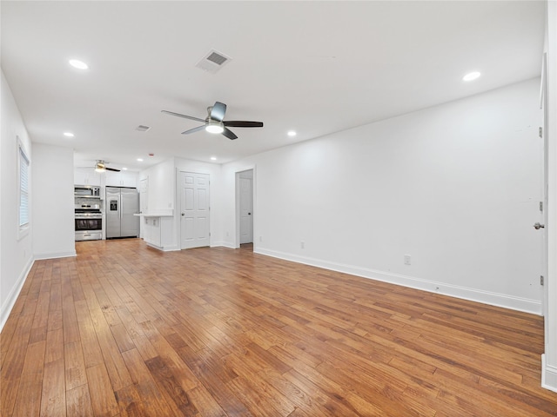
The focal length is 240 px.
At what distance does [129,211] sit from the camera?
889 centimetres

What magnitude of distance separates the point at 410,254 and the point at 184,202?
18.4 feet

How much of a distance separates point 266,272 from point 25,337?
9.57 ft

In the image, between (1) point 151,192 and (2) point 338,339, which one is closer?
(2) point 338,339

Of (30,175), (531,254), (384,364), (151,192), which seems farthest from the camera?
(151,192)

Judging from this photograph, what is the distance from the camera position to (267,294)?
3.09 meters

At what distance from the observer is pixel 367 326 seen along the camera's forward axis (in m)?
2.27

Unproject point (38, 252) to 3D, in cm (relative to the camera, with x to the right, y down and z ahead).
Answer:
(-527, 97, 519)

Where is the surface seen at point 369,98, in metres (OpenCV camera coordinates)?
(1.15, -1.40, 3.00)

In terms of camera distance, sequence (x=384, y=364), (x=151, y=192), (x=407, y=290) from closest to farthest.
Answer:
(x=384, y=364)
(x=407, y=290)
(x=151, y=192)

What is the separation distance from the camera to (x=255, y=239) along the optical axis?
19.9 ft

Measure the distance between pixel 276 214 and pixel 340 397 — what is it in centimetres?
423

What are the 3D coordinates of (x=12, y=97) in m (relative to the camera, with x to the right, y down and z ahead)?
(-3.31, -1.38, 2.94)

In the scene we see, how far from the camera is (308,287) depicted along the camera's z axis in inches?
134

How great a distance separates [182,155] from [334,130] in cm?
410

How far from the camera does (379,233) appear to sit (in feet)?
12.3

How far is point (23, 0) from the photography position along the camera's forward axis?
5.15 ft

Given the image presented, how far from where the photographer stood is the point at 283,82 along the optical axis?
263 centimetres

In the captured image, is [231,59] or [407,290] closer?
[231,59]

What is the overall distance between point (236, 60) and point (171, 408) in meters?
2.69

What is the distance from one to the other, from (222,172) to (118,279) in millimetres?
4250

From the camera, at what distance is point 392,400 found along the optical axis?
140cm

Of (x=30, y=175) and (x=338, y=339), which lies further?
(x=30, y=175)
